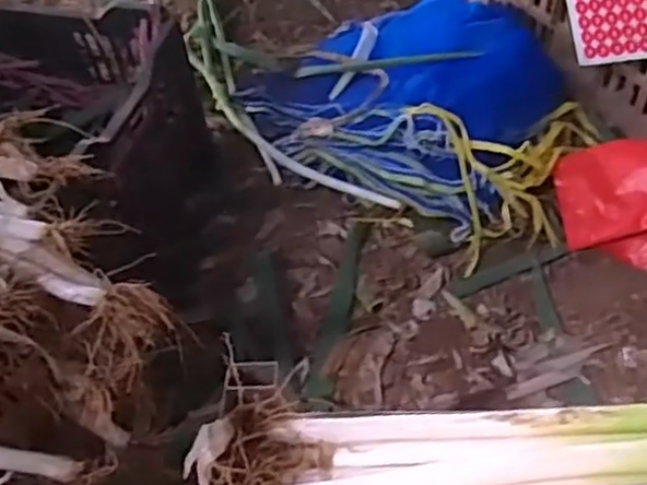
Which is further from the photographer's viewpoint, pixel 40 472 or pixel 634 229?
pixel 634 229

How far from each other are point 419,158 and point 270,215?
22.9 centimetres

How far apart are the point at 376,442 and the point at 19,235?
0.408 metres

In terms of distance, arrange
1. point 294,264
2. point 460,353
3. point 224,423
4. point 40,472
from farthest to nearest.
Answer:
point 294,264 > point 460,353 > point 40,472 > point 224,423

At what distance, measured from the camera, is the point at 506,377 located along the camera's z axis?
3.005 feet

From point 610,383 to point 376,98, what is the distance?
1.656 ft

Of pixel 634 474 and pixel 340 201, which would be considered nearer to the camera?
pixel 634 474

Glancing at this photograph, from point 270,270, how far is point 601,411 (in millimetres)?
573

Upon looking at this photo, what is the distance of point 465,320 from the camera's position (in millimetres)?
972

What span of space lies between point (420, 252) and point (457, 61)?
303mm

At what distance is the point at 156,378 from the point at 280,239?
29.2cm

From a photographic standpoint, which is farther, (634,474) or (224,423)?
(224,423)

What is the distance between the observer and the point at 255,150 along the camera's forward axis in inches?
45.58

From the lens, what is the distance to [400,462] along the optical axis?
59.5 cm

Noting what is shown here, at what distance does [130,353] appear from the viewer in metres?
0.755

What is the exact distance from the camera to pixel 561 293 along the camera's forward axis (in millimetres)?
978

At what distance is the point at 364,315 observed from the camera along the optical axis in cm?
99.0

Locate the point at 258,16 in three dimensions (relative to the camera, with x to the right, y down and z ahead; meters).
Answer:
(-0.116, -0.410, 1.370)

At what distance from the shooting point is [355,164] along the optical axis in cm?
108.8

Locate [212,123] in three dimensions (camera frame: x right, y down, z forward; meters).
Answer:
(-0.170, -0.184, 1.179)

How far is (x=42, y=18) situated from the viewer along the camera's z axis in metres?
1.015

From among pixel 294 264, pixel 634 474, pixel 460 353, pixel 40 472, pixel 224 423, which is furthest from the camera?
pixel 294 264

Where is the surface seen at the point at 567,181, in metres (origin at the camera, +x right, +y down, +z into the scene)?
(0.344, -0.085, 1.029)
